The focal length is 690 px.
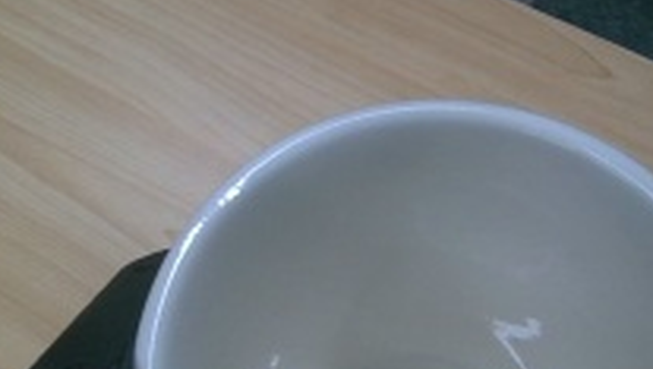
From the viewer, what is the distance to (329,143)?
0.084 metres

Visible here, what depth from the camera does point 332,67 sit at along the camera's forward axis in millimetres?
309

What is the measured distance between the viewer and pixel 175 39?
0.320 m

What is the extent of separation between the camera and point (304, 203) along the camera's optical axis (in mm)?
87

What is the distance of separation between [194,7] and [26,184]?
0.110 metres

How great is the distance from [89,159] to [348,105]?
10.9 centimetres

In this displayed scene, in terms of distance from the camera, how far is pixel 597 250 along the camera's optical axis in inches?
3.30

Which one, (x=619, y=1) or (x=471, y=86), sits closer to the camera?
(x=471, y=86)

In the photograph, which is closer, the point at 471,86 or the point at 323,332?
the point at 323,332

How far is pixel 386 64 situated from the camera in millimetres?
309

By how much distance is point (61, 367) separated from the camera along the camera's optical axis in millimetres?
70

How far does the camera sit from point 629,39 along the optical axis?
116.1 cm

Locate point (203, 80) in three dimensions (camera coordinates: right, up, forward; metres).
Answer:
(-0.053, 0.045, 0.308)

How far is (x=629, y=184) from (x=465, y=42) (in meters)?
0.245

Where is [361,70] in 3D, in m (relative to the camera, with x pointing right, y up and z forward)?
(0.016, 0.050, 0.308)

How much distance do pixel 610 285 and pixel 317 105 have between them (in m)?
0.224

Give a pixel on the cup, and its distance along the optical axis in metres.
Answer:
(458, 367), 0.096 metres

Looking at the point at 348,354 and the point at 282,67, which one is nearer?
the point at 348,354
